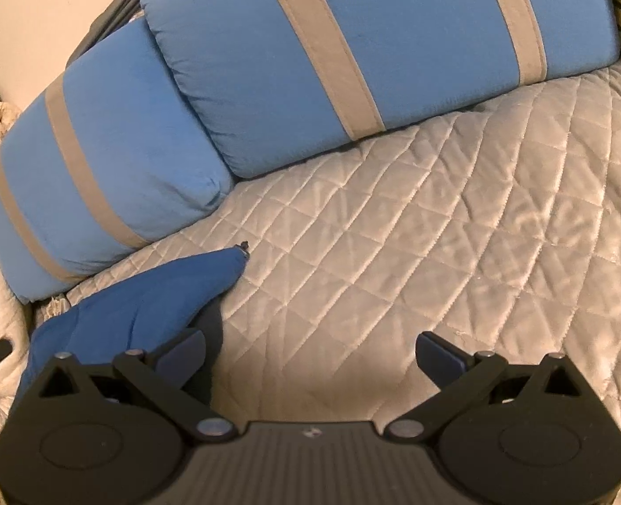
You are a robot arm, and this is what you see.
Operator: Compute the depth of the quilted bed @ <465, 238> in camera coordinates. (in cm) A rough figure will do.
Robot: 25 cm.
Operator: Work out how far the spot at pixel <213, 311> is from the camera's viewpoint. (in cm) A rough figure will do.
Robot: 33 cm.
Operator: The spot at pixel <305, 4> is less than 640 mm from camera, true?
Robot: Yes.
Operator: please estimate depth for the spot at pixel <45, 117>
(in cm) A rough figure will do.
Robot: 36 cm.
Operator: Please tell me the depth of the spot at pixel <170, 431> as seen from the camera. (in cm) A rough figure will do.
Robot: 5 cm.
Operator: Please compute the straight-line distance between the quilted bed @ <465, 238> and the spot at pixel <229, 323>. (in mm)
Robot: 232 mm.
